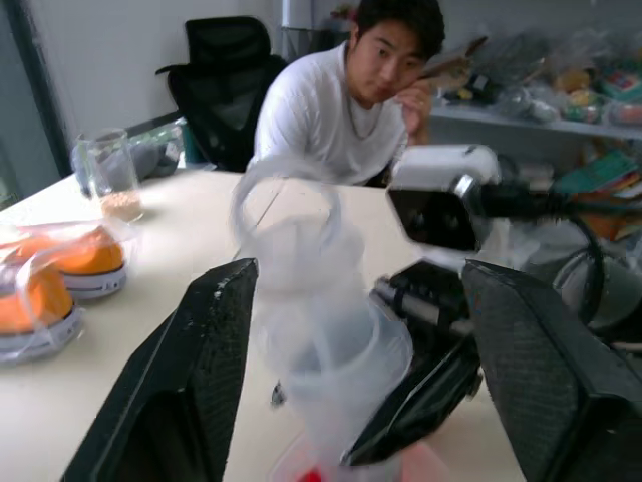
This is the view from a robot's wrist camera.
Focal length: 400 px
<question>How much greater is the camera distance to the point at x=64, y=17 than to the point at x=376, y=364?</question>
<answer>783 mm</answer>
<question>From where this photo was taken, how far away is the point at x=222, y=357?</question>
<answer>72 mm</answer>
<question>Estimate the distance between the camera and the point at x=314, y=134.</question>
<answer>964 mm</answer>
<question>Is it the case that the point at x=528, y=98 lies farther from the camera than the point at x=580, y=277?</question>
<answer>yes</answer>
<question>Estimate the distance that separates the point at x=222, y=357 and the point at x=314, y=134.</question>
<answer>935 mm</answer>
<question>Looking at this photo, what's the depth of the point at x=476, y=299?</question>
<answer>95 mm</answer>
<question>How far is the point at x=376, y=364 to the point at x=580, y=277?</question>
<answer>173 mm</answer>
